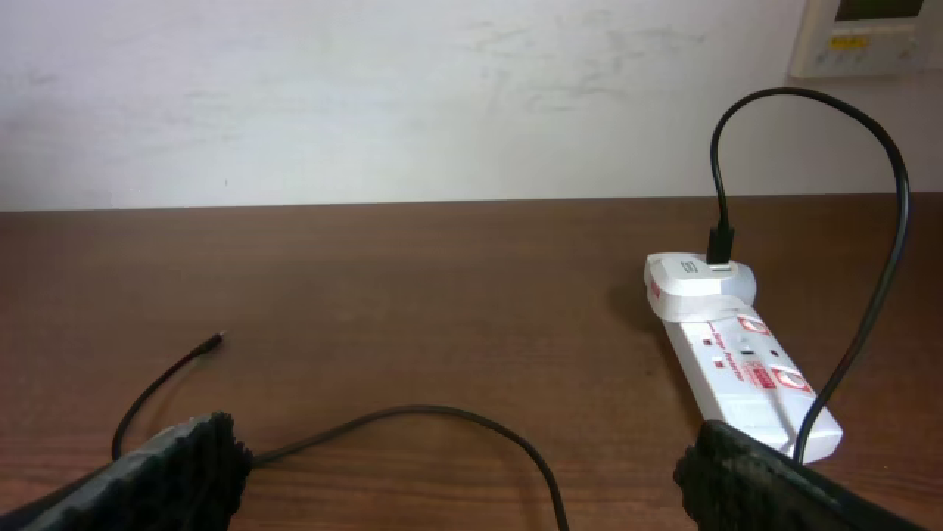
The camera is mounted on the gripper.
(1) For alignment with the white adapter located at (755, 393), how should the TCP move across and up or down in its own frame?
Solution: 17.2 centimetres to the right, 11.8 centimetres down
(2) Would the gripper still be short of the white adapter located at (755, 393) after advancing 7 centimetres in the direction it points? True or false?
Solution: True
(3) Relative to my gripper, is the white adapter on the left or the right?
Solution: Right
